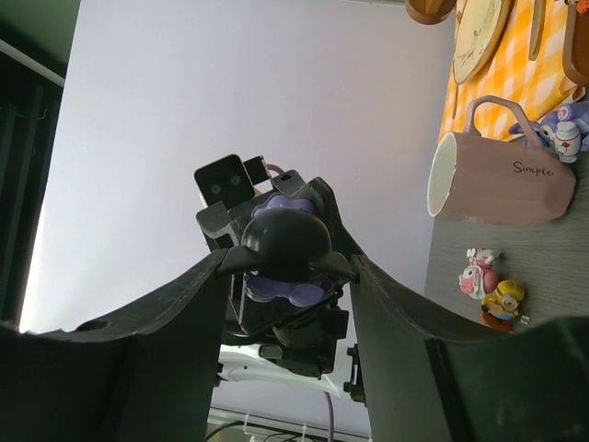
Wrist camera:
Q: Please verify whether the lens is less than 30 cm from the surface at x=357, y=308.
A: yes
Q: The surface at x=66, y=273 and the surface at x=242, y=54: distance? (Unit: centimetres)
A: 67.1
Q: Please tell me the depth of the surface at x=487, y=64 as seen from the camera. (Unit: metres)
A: 0.552
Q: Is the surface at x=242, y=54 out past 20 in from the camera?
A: yes
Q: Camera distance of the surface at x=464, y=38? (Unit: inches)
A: 25.5
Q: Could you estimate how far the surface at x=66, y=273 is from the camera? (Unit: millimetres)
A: 855
